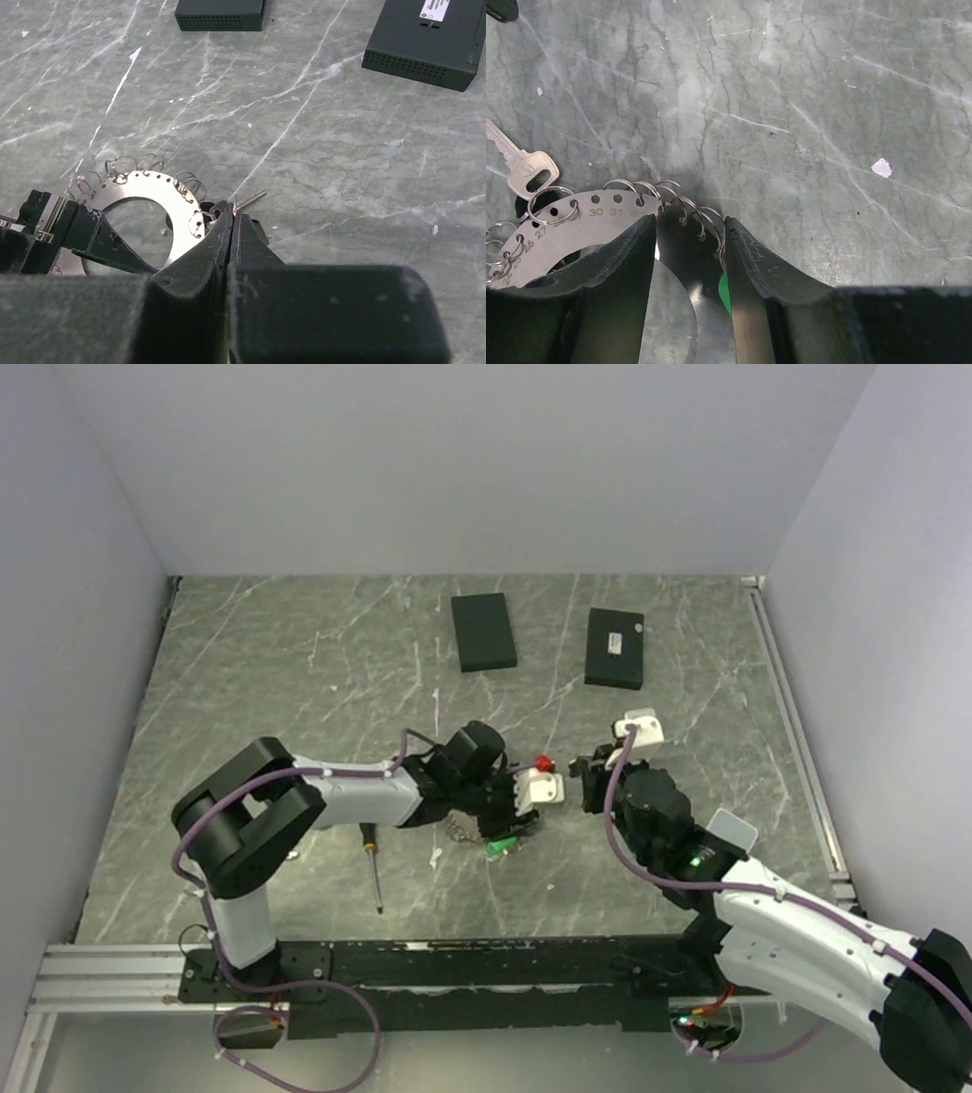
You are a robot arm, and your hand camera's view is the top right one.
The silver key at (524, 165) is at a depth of 17 cm.
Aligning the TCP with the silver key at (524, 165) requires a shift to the left.
